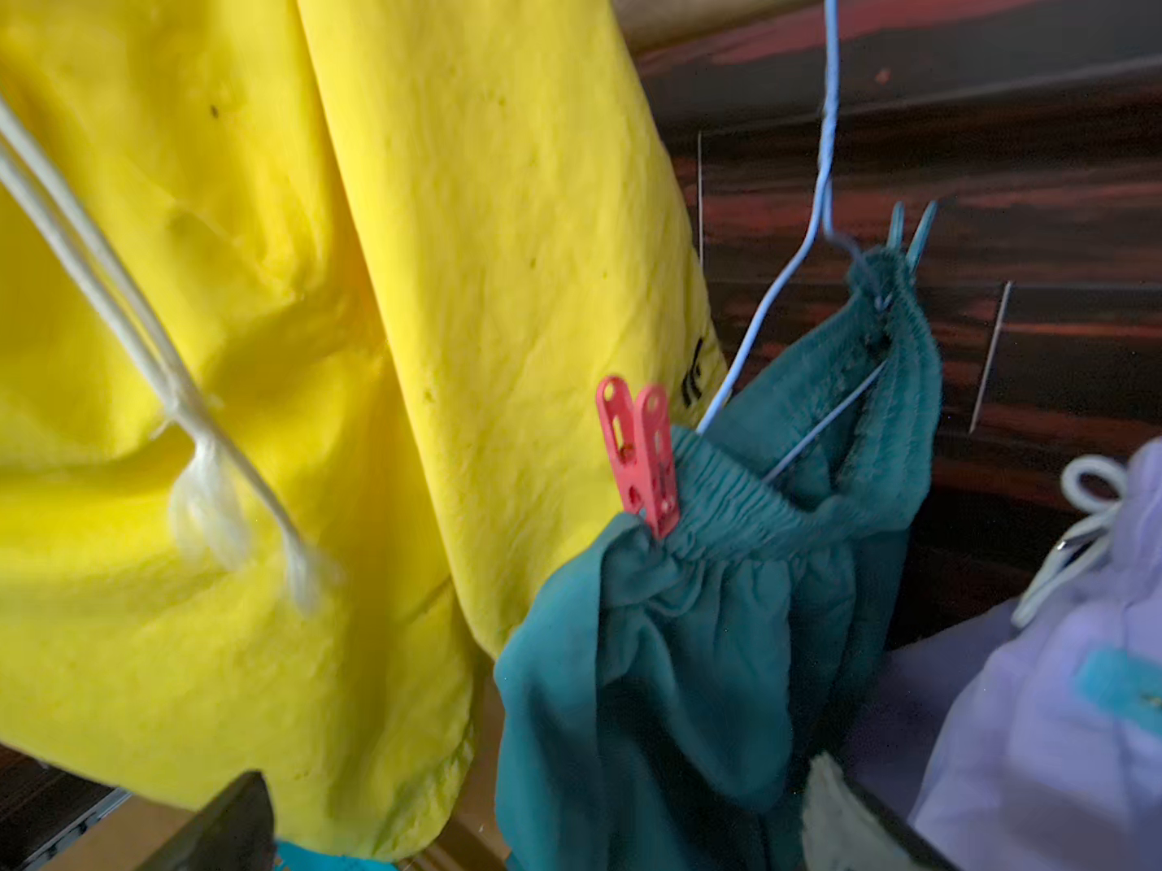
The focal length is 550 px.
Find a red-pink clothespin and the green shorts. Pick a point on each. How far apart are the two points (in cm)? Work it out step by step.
Red-pink clothespin: at (637, 458), depth ≈ 18.1 cm
Green shorts: at (666, 677), depth ≈ 21.8 cm
Offset in the image plane ≈ 8.2 cm
Depth offset = 21.8 - 18.1 = 3.7 cm
Total distance = sqrt(offset in the image plane^2 + depth offset^2) = sqrt(8.2^2 + 3.7^2) = 9.0 cm
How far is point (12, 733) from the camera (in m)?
0.21
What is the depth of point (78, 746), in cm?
21.5
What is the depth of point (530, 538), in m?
0.20
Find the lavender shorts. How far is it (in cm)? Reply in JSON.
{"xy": [1129, 592], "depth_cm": 13.3}
